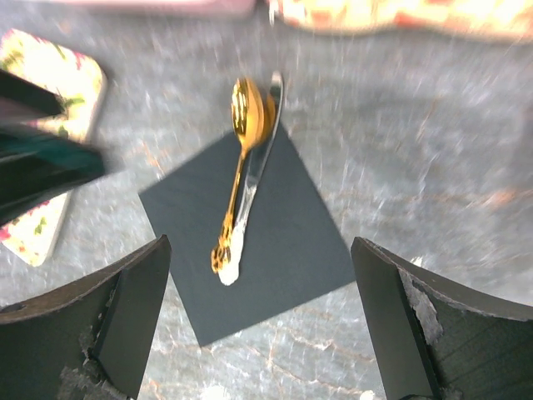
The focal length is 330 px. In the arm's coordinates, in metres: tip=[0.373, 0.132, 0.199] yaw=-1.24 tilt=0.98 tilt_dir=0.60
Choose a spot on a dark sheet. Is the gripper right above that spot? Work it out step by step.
Dark sheet: at (295, 260)
Spot straight below the gripper: (330, 232)
Error right in the image ≈ -0.036 m
Error up in the image ≈ -0.029 m
Image right, in the arm's axes = (cos(yaw), sin(yaw)) = (cos(-1.24), sin(-1.24)) = (0.325, -0.946)
Image up, in the arm's axes = (-sin(yaw), cos(yaw)) = (0.946, 0.325)
Move = error right · image right + error up · image up = -0.036 · (0.325, -0.946) + (-0.029) · (0.946, 0.325) = (-0.039, 0.025) m
Goal = tip + move = (0.373, 0.132) + (-0.039, 0.025) = (0.334, 0.157) m
Length of the move = √((-0.039)² + 0.025²) = 0.046 m
Lined up (within 0.02 m)? 0.046 ≥ 0.02, so no
